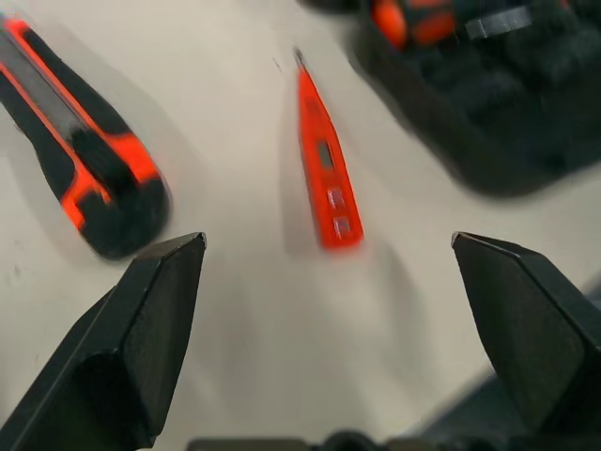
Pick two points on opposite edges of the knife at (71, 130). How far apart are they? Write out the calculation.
True size ≈ 3.6 cm
Opposite edges: (36, 153), (111, 105)
Size in the image = sqrt((111 - 36)^2 + (153 - 105)^2) = 89 px
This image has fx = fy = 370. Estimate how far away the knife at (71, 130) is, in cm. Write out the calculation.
Distance = focal length * true size / size in the image = 370 * 3.6 / 89 = 15.0 cm
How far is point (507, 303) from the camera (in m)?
0.078
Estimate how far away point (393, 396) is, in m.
0.129
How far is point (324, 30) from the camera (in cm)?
20.3
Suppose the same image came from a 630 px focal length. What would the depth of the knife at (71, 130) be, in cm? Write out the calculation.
Distance = focal length * true size / size in the image = 630 * 3.6 / 89 = 25.5 cm
